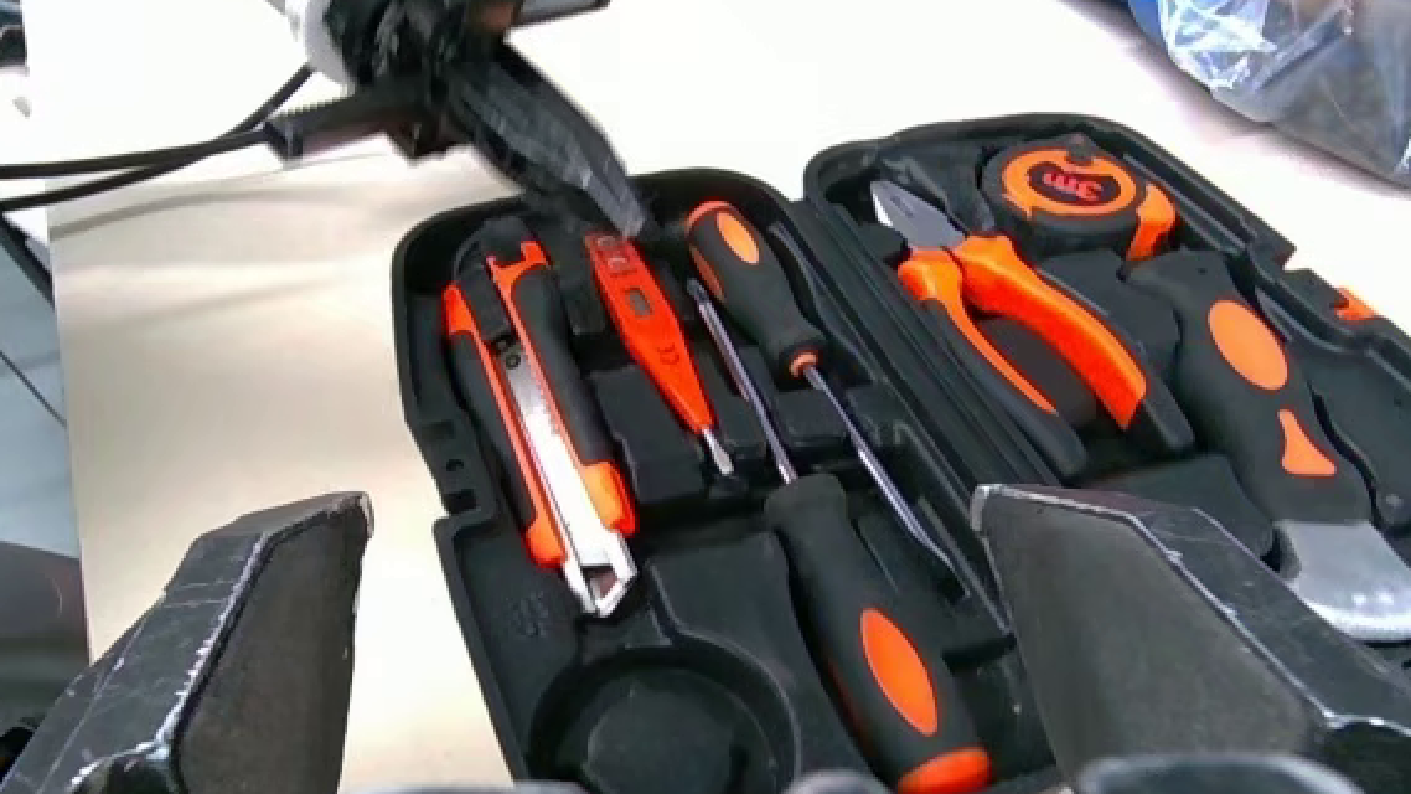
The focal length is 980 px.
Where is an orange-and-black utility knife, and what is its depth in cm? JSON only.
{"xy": [1062, 194], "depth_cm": 34.4}
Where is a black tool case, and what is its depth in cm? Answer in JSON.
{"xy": [683, 708], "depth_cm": 22.6}
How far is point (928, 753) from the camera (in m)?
0.213
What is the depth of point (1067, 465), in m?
0.265
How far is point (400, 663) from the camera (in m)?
0.253
